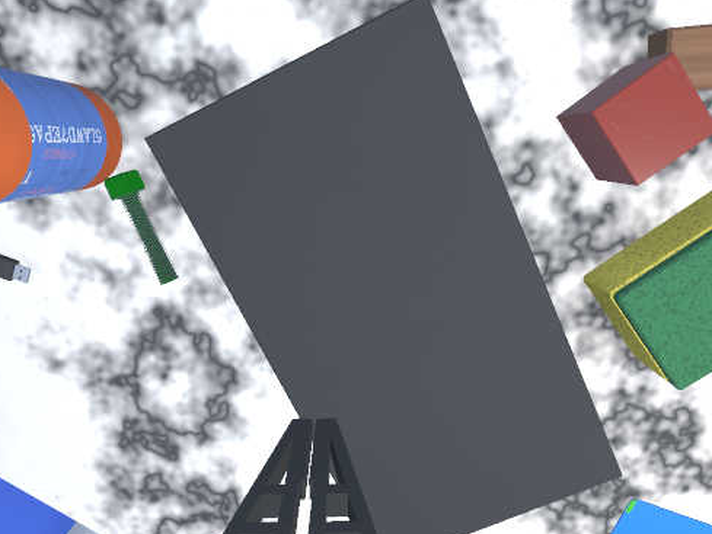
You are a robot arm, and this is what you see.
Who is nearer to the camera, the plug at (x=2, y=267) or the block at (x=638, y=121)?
It's the block.
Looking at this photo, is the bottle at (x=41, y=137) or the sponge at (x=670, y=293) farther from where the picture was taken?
The sponge sits farther back.
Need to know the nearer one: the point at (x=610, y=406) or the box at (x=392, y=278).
the box at (x=392, y=278)
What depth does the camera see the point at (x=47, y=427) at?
27.2 centimeters from the camera.
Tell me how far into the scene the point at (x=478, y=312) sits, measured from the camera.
Somewhere near 18.9 centimeters.
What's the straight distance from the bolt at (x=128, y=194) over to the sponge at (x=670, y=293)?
About 24.5 centimeters, straight-line.
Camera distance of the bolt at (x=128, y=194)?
I'd say 22.8 centimeters.
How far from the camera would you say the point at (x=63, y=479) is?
Estimated at 28.0 centimeters.
